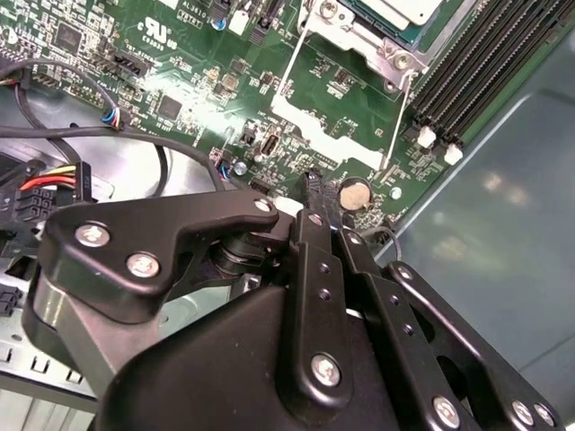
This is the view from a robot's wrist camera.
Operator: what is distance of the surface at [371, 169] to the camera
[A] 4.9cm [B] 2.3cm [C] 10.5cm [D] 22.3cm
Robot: [D]
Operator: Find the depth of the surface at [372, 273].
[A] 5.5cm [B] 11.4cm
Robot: [B]
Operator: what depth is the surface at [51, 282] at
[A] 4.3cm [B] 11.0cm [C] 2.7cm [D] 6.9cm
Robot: [D]
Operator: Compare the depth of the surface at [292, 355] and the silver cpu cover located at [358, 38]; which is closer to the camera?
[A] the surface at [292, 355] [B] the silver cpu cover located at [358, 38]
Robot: [A]
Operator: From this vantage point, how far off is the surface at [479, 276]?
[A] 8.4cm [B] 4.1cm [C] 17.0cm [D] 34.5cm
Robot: [C]
